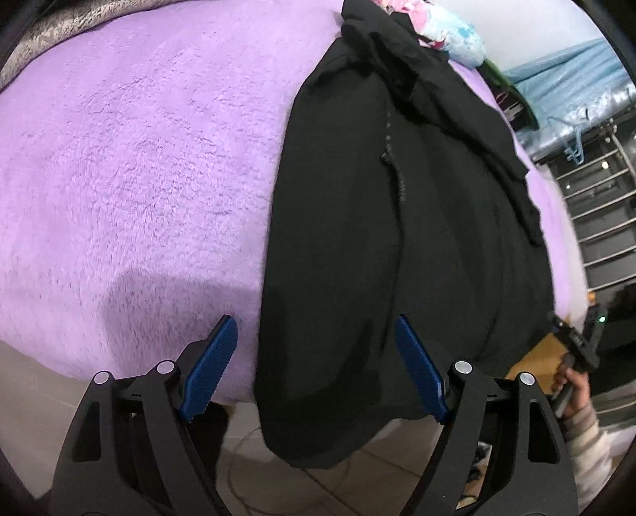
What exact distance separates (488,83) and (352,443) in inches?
55.75

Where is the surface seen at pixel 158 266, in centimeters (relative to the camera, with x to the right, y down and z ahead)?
(-6.7, 0.4, 8.8)

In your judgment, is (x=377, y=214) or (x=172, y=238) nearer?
(x=172, y=238)

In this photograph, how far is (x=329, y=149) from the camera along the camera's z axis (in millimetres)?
131

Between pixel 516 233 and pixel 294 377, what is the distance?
0.352 m

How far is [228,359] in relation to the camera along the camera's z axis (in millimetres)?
94

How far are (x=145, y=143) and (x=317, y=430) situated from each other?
18.4 centimetres

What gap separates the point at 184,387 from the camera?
60 mm

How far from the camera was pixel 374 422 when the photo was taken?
0.129m

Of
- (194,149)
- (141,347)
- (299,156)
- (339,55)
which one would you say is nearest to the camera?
(141,347)

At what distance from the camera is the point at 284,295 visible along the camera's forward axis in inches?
4.62

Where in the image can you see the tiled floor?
(358,480)

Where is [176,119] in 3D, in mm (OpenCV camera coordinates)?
(-76, -75, 100)

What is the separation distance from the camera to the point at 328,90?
0.146 m

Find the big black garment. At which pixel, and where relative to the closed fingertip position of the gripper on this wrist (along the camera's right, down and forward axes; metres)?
(358, 246), offset (0.023, -0.040, 0.000)

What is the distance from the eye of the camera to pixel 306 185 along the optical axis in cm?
12.1

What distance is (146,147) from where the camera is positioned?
0.091 metres

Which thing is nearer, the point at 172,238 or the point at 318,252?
the point at 172,238

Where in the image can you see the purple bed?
(139, 159)

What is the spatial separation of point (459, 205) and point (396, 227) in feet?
0.306
